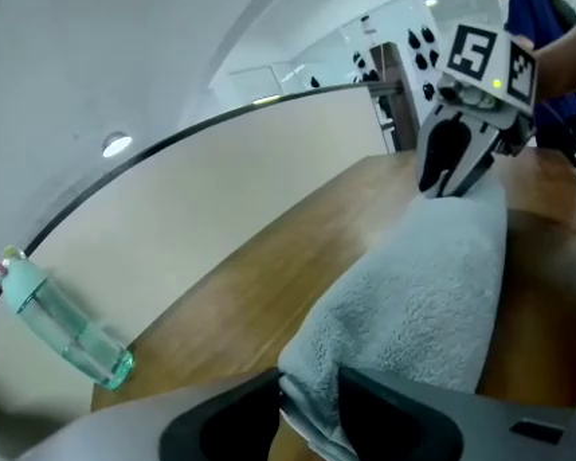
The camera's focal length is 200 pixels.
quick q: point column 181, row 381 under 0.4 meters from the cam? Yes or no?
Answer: yes
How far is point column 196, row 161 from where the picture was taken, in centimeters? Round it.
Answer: Point column 196, row 161 sits about 39 centimeters away.
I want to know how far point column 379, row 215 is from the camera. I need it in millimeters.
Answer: It's about 303 millimeters away.
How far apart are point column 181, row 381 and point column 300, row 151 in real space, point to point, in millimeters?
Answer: It's about 541 millimeters.
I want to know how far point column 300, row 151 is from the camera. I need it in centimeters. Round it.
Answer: 53 centimeters or so.
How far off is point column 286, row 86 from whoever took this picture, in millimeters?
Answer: Looks like 3298 millimeters.
